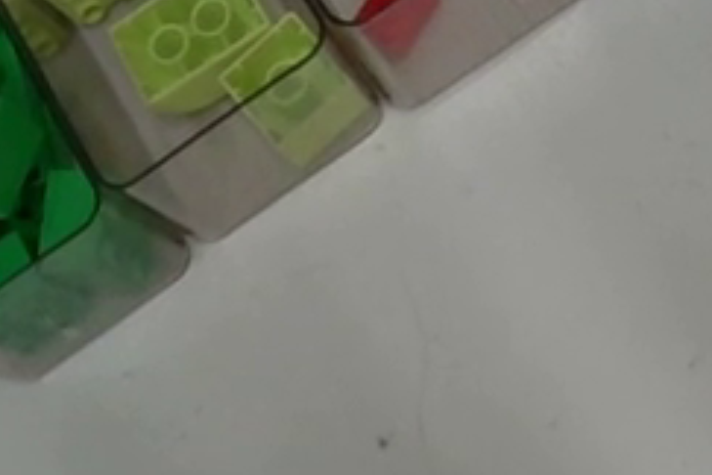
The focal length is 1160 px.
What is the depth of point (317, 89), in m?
0.33
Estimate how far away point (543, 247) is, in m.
0.35
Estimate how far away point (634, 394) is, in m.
0.34
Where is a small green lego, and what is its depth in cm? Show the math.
Position in the image: (177, 39)
Edges: (137, 80), (257, 2)
Size in pixels = sqrt((257 - 137)^2 + (80 - 2)^2) = 143 px
Real size: about 4.6 cm
Depth = focal length * real size / size in pixels = 1160 * 4.6 / 143 = 37.3 cm
